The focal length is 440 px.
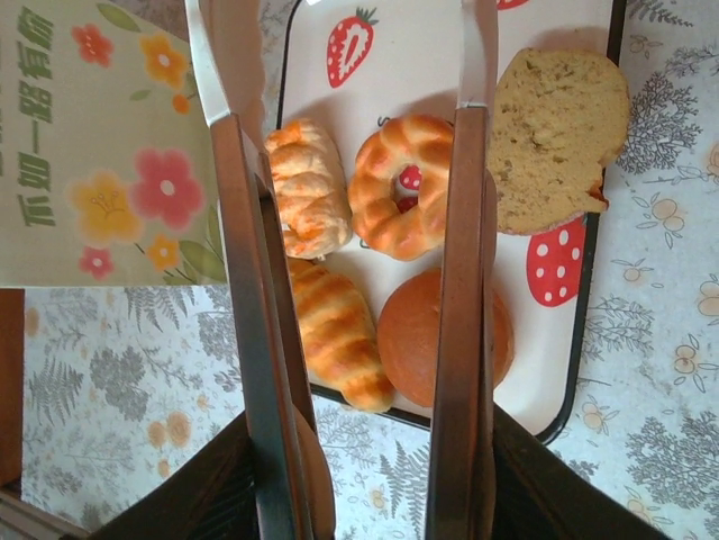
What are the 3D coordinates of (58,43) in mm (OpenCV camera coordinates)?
(-199, -152, 285)

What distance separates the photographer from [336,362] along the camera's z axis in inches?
12.46

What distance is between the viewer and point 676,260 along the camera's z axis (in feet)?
0.831

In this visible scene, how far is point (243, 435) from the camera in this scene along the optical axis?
3.22 inches

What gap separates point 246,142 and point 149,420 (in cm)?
50.8

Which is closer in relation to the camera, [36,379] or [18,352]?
[36,379]

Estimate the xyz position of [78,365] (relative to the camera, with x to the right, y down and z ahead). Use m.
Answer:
(-0.387, 0.124, 0.591)

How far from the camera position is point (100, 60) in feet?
1.012

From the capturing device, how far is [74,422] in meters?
0.593

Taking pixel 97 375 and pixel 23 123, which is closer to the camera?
pixel 23 123

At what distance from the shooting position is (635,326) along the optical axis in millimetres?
263

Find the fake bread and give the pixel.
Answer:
[400, 203]

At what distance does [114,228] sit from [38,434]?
0.524 meters

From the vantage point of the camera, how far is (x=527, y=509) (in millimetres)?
70

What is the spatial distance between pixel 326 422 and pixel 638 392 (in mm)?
236

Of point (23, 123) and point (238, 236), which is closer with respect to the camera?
point (238, 236)

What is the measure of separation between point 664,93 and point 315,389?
12.49 inches

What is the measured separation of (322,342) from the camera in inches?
12.54
